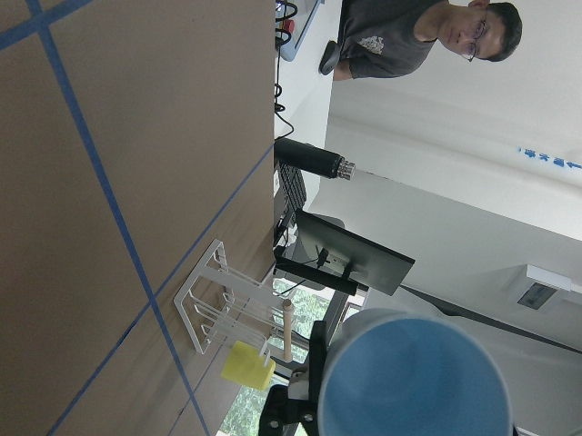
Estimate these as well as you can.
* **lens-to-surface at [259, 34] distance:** 0.63 metres.
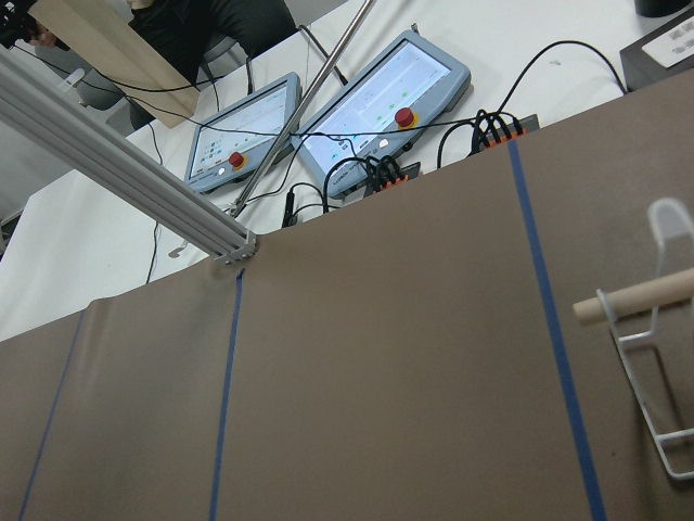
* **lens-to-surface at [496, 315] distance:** 0.48 metres.
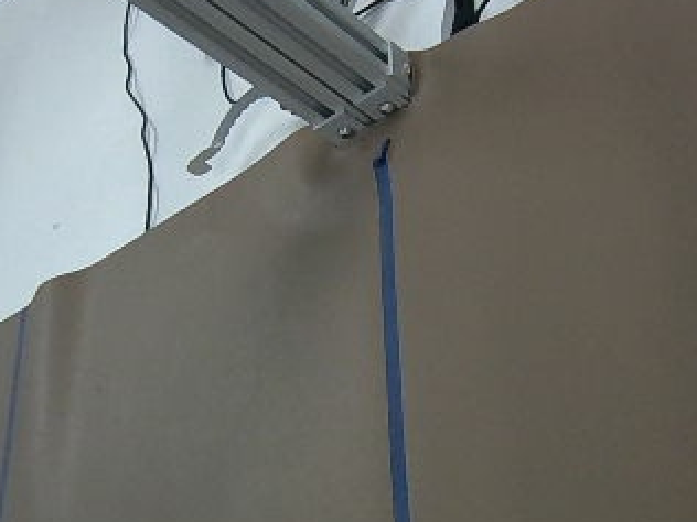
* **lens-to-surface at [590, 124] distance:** 0.51 metres.
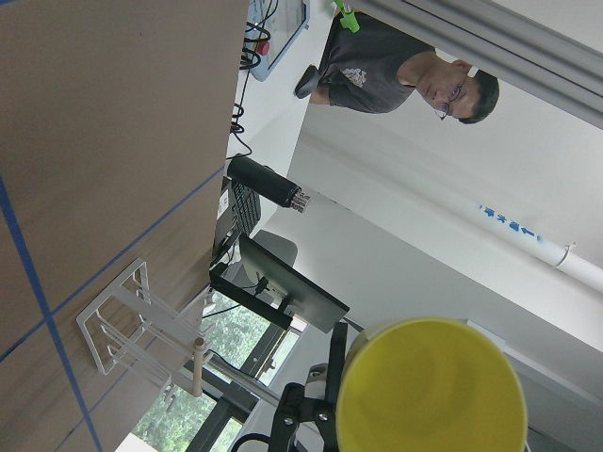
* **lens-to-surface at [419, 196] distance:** 2.62 metres.
